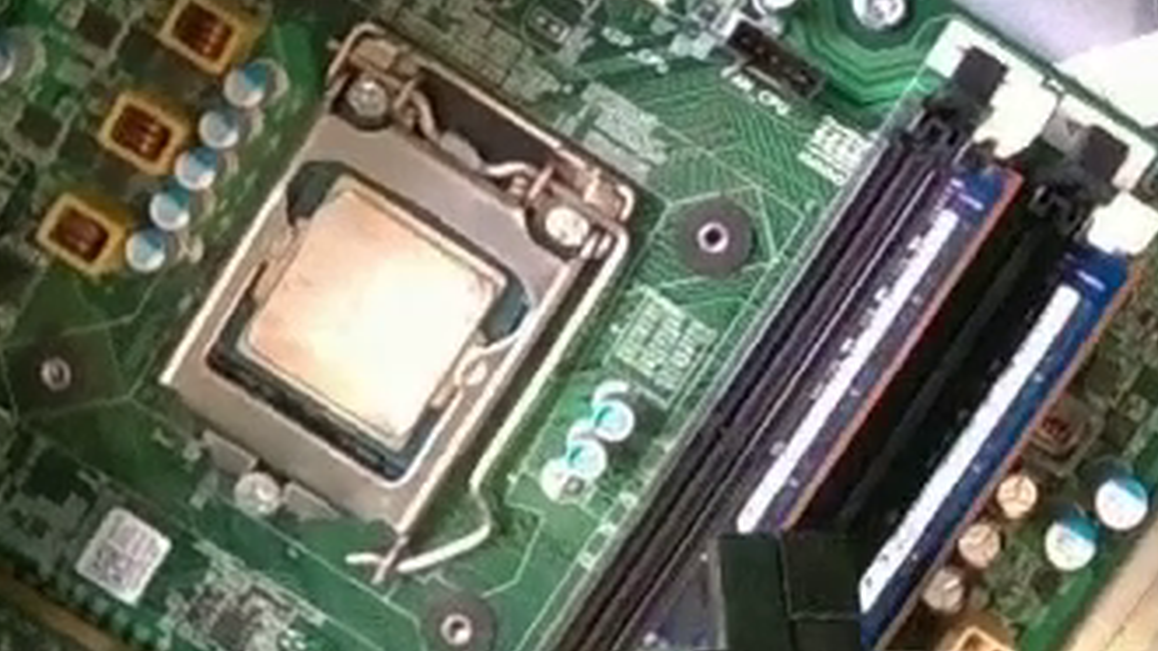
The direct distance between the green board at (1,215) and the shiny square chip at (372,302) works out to 2.4 inches.
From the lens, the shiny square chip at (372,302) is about 8.2 inches away.
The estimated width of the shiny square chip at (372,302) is 1.2 inches.
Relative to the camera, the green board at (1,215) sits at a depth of 8.5 inches.
